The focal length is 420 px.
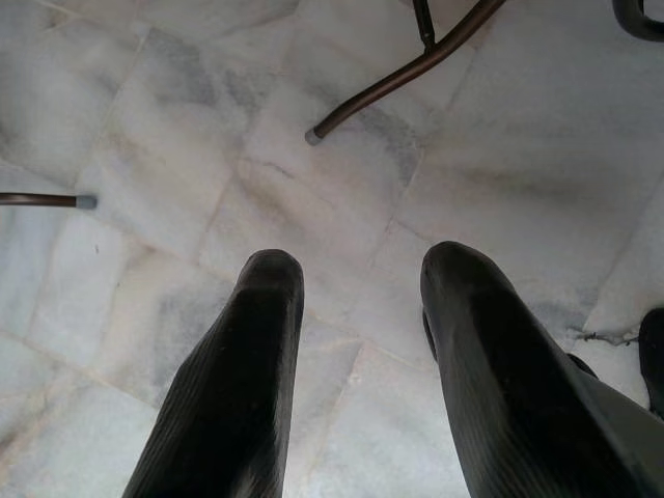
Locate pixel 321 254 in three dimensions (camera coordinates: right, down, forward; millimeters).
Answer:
(-21, 11, 678)

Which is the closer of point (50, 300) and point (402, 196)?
point (402, 196)

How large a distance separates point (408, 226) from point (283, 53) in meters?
0.365

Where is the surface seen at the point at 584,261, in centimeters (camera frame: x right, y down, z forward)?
(37.0, 2.1, 62.0)

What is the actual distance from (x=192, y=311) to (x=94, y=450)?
0.980 ft

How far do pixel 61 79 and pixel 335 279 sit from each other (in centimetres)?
67.2

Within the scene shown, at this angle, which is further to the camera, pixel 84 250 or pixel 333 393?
pixel 84 250

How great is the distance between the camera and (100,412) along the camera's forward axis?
0.726 m

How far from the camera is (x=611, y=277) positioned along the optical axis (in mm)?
613

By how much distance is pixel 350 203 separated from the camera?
2.220ft

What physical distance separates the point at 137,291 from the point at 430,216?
0.510 meters

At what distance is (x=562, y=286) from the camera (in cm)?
62.2

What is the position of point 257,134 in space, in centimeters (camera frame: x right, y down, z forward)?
(-12.9, -19.2, 71.3)

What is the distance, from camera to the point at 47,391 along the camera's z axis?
29.34 inches

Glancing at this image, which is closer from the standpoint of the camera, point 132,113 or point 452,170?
point 452,170

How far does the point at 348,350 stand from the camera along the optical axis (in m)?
0.659

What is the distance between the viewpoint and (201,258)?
71.3 cm

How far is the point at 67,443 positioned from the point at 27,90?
2.220 ft

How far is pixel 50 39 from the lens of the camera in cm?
84.0

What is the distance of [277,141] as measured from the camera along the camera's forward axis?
70.6 cm

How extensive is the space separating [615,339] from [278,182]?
1.847ft
